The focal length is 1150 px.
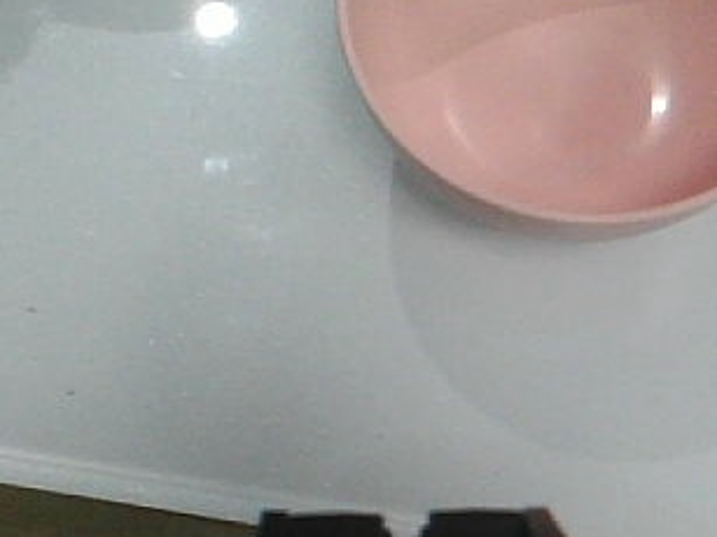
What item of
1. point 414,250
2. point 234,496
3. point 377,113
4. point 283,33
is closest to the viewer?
point 377,113

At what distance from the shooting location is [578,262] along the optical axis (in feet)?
1.136

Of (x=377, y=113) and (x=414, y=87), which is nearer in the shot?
(x=377, y=113)

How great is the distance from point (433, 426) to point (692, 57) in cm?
13.8

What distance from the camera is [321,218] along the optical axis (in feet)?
1.164

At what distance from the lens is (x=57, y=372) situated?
33.9cm

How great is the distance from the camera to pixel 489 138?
35.2 centimetres

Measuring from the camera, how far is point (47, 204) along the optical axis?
0.358 metres

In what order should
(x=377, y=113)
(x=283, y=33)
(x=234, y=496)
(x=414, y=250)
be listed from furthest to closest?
(x=283, y=33) → (x=414, y=250) → (x=234, y=496) → (x=377, y=113)

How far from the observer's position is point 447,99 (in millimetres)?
354

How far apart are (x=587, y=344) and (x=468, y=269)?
4.2 centimetres

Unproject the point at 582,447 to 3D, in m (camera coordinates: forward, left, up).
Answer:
(0.325, -0.064, -0.051)

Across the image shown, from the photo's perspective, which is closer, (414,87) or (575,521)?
(575,521)

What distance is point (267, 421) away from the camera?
1.089ft

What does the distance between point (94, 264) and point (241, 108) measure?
68mm

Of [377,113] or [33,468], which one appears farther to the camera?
[33,468]

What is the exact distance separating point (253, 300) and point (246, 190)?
3.6 cm

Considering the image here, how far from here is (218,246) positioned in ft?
1.155

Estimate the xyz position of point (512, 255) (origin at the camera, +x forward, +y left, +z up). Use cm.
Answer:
(34.8, -4.7, 0.4)

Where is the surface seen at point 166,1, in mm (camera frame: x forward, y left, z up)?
(384, 63, 88)

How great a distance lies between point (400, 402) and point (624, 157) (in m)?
0.099

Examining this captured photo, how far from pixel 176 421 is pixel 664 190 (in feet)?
0.513

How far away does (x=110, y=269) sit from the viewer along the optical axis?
1.148ft
